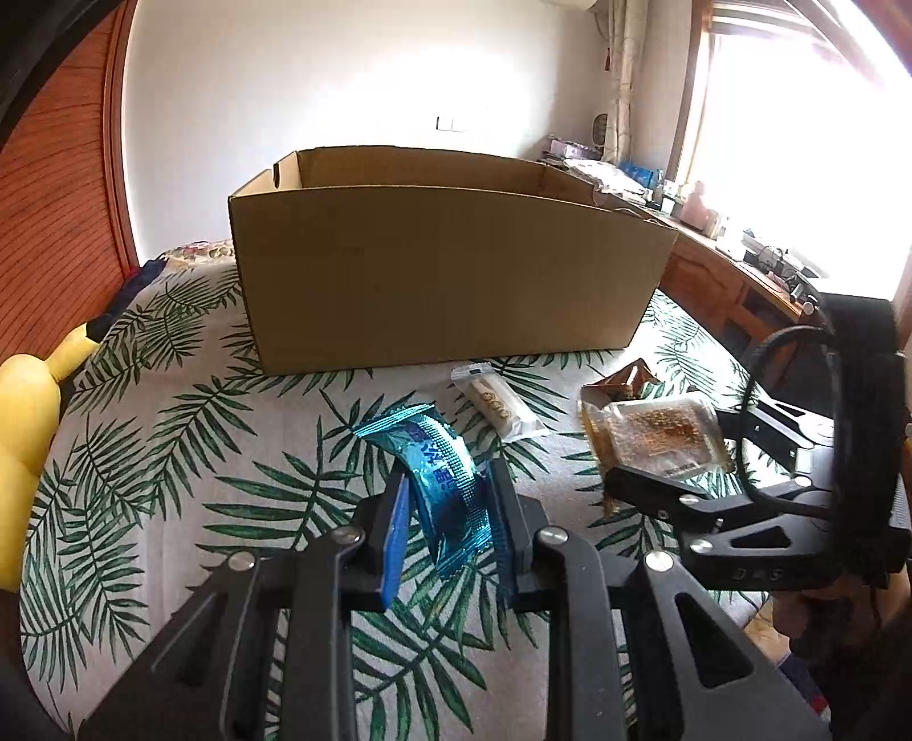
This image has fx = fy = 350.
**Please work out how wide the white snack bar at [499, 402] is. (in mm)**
Around 23 mm, I'd say.

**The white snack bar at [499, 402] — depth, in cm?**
It's 20.0 cm away.

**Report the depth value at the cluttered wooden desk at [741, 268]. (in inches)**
The cluttered wooden desk at [741, 268] sits about 34.9 in away.

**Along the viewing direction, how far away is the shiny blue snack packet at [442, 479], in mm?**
105 mm, roughly.

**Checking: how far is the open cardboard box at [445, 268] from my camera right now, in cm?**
The depth is 19.0 cm.

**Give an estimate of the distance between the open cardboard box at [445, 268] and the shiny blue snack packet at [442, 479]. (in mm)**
Roughly 125 mm.

